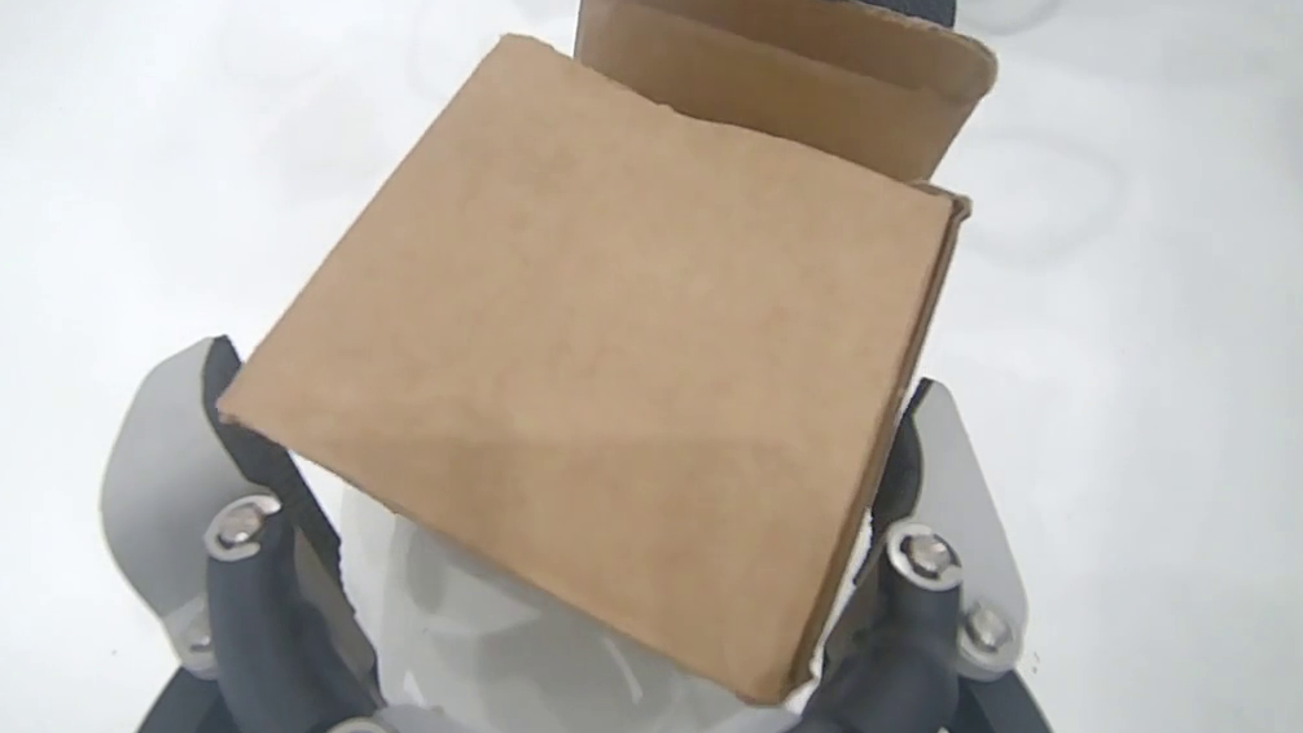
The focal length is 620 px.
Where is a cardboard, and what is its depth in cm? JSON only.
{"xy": [617, 338], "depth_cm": 8.9}
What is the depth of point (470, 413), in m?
0.084
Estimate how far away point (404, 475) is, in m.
0.080
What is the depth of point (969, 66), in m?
0.094
